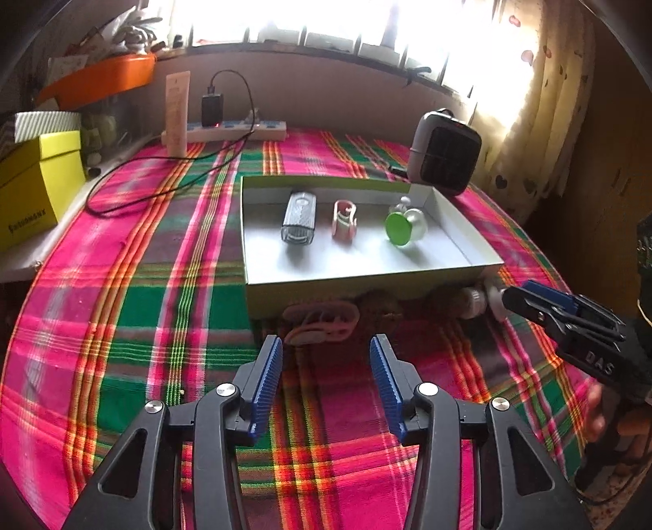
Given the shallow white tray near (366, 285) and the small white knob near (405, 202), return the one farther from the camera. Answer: The small white knob
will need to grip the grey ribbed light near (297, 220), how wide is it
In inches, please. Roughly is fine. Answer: 1 in
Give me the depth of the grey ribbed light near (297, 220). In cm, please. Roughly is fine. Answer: 20 cm
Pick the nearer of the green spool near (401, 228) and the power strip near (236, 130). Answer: The green spool
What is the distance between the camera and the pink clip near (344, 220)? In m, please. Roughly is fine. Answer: 0.24 m
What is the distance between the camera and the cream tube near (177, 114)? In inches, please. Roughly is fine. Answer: 11 in
